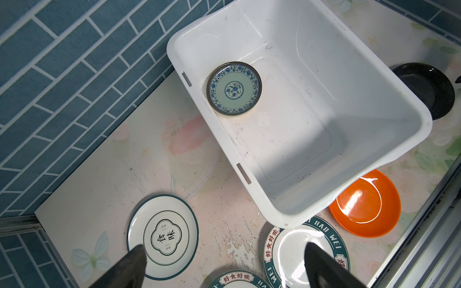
Pick right or left: which way should the white plastic bin seen at 335,119 move to be centred horizontally in this photo?
[A] left
[B] right
A

To get the white plastic bin seen at 335,119 onto the white black-rimmed plate seen at 164,226, is the required image direction down or up?
[A] up
[B] down
B

When the orange plate seen at 365,209 is moved to the white black-rimmed plate seen at 164,226, does it go right or left in the photo?
[A] right
[B] left
B

